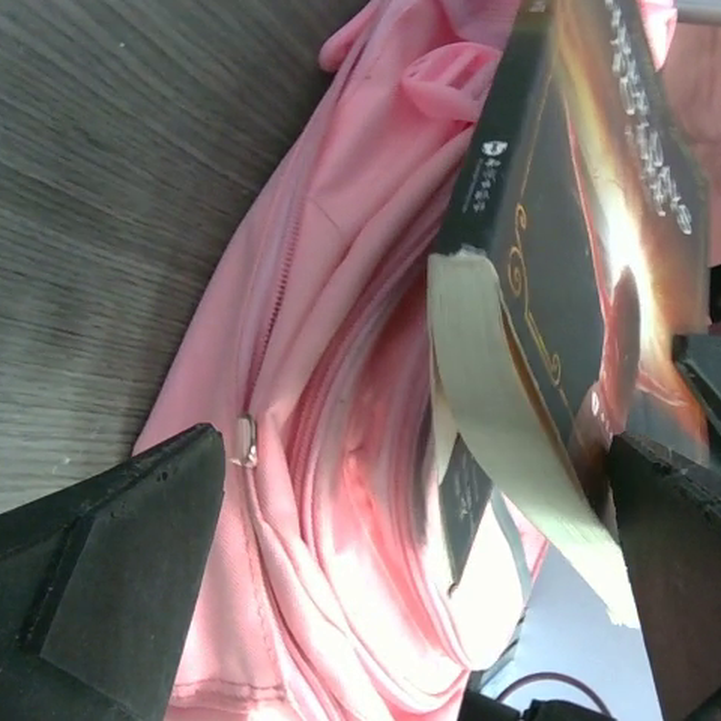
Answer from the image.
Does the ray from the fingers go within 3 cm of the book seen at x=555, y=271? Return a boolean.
False
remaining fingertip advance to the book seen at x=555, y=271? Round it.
~2 cm
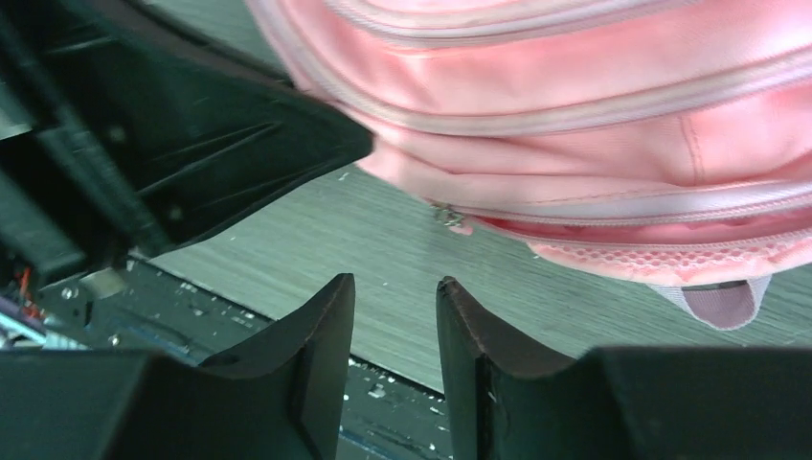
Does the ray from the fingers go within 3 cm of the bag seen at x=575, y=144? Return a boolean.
False
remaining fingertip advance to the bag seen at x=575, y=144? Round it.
~3 cm
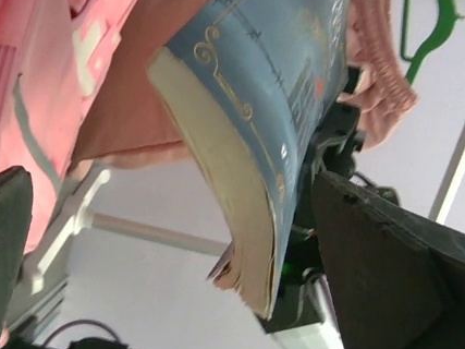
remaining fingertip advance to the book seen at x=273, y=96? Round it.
~4 cm
